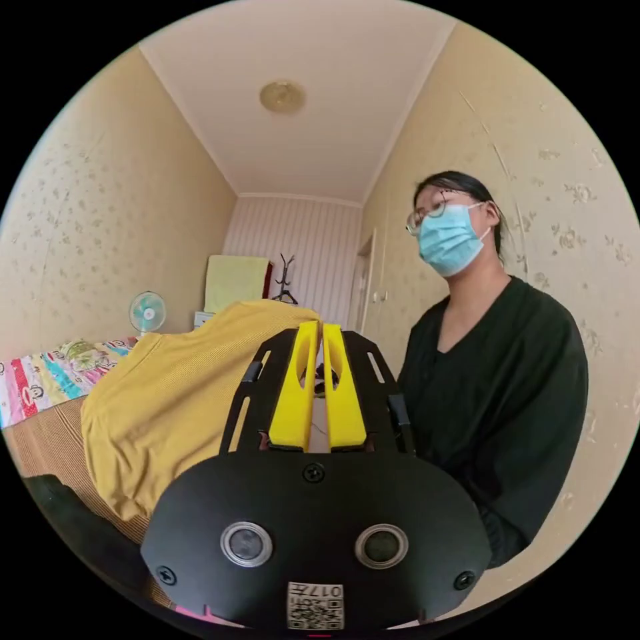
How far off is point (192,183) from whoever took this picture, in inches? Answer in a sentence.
Measured from the camera, point (192,183) is 68.2 in away.

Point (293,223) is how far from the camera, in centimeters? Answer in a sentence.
The distance from the camera to point (293,223) is 303.2 cm.

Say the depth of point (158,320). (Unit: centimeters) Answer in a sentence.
Along the camera's viewing axis, point (158,320) is 151.4 cm out.

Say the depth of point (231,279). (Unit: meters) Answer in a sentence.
Relative to the camera, point (231,279) sits at a depth of 2.665 m.

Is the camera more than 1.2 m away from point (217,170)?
yes

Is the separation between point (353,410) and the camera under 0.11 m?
yes

